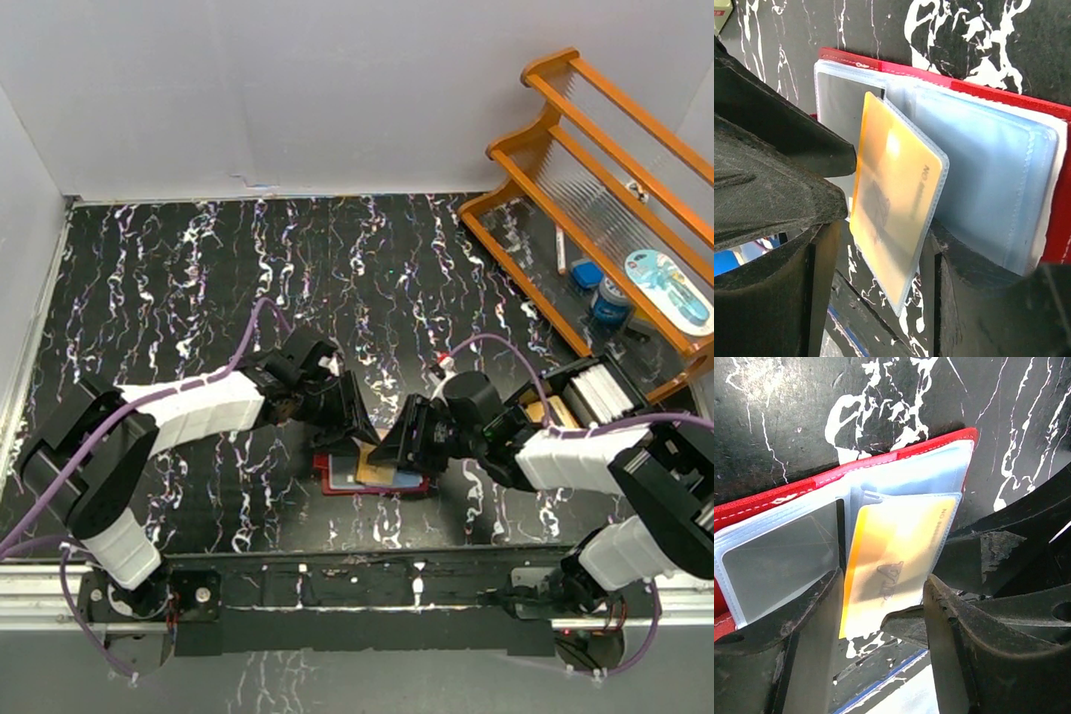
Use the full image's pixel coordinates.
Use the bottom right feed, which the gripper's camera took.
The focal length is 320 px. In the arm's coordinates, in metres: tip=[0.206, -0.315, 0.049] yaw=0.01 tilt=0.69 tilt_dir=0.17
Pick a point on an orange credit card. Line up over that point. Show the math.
Orange credit card: at (892, 554)
Going straight down, the gripper lands at: (866, 562)
Error right in the image ≈ 0.012 m
Error up in the image ≈ 0.001 m
Image right, in the arm's axes = (cos(yaw), sin(yaw)) = (cos(0.01), sin(0.01)) = (1.000, 0.010)
Image up, in the arm's axes = (-sin(yaw), cos(yaw)) = (-0.010, 1.000)
Move = error right * image right + error up * image up = 0.012 * (1.000, 0.010) + 0.001 * (-0.010, 1.000) = (0.012, 0.001) m
Goal = tip + move = (0.206, -0.315) + (0.012, 0.001) = (0.218, -0.314) m
Length of the move = sqrt(0.012^2 + 0.001^2) = 0.012 m
Lined up to begin with (within 0.02 m)? 0.012 < 0.02, so yes
